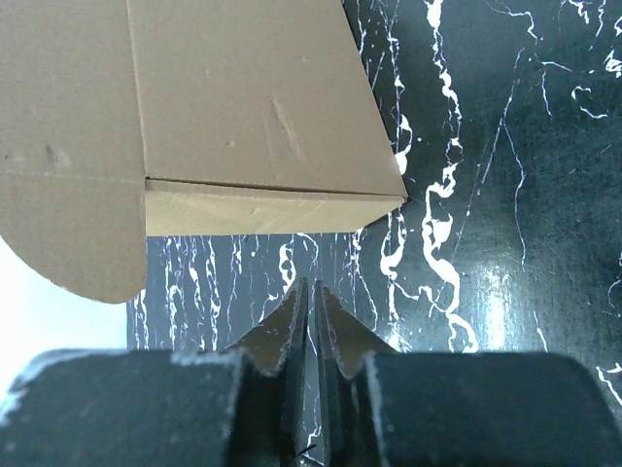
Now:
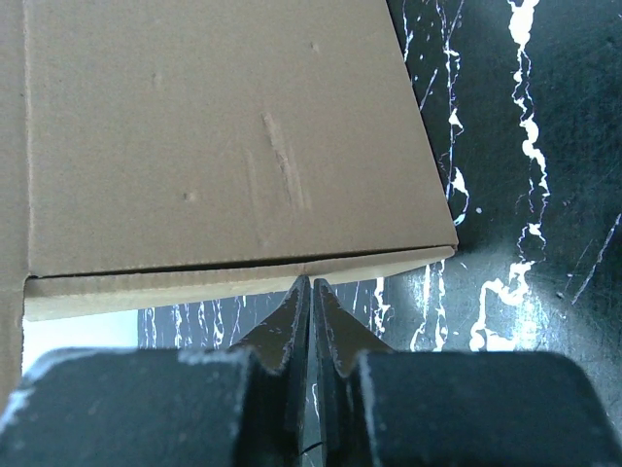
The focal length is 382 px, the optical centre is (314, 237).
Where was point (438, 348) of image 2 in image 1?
[401, 246]
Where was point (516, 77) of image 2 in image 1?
[434, 48]
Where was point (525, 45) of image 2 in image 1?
[438, 27]
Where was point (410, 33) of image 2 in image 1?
[364, 31]
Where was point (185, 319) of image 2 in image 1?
[180, 307]
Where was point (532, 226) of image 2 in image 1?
[453, 143]
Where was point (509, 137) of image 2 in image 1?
[434, 87]
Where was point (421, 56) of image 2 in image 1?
[372, 45]
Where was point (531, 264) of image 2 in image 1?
[455, 165]
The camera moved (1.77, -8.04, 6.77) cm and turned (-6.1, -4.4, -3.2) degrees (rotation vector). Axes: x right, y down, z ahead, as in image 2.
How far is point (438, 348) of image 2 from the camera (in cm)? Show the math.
Same point in image 1: (401, 246)
Lens distortion: small
Without the rotation = (401, 246) rotated by (6.1, 4.4, 3.2) degrees = (433, 211)
Shift in y = 211 - 348 = -137 px
Pixels from centre = 211 - 237 = -26 px
Depth = (focal length * move down - pixels from centre * move ahead) / shift = (382 * (-8.04) - (-26) * 6.77) / (-137) = (-3071.28 - (-176.02)) / (-137) = -2895.26 / (-137) = 21.1 cm
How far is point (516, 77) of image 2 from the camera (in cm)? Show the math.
Same point in image 1: (434, 48)
Lens distortion: small
Without the rotation = (434, 48) rotated by (6.1, 4.4, 3.2) degrees = (488, -4)
Shift in y = -4 - 77 = -81 px
Pixels from centre = -4 - 237 = -241 px
Depth = (focal length * move down - pixels from centre * move ahead) / shift = (382 * (-8.04) - (-241) * 6.77) / (-81) = (-3071.28 - (-1631.57)) / (-81) = -1439.71 / (-81) = 17.8 cm
